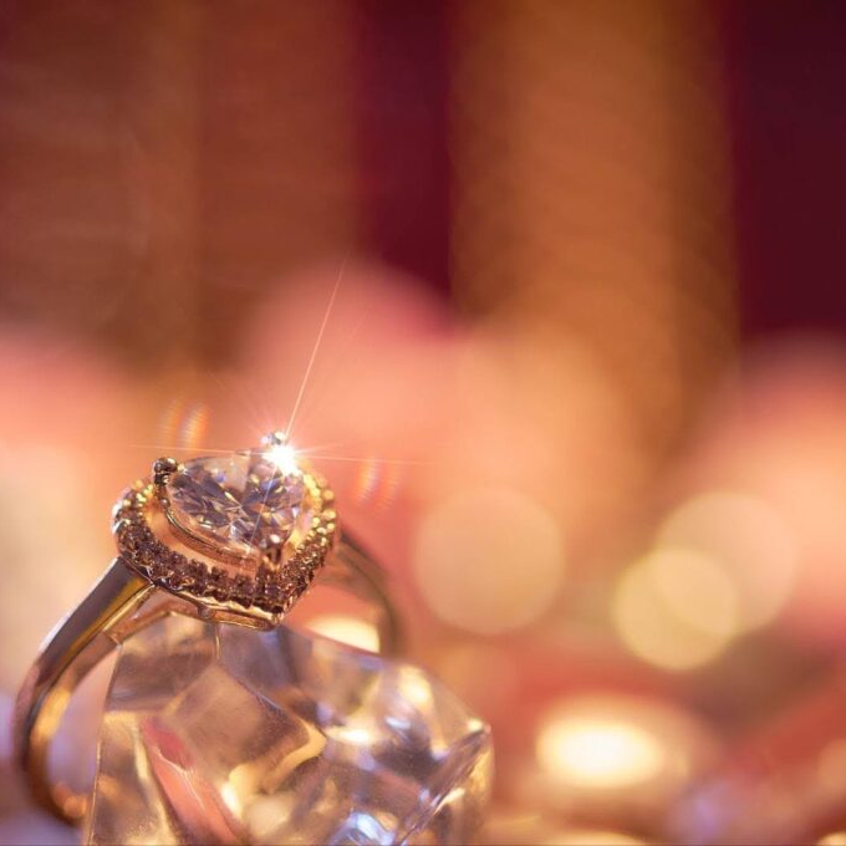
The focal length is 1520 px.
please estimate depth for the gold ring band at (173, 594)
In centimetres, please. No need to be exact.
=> 6 centimetres.
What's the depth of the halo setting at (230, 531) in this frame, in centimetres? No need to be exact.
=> 6 centimetres.
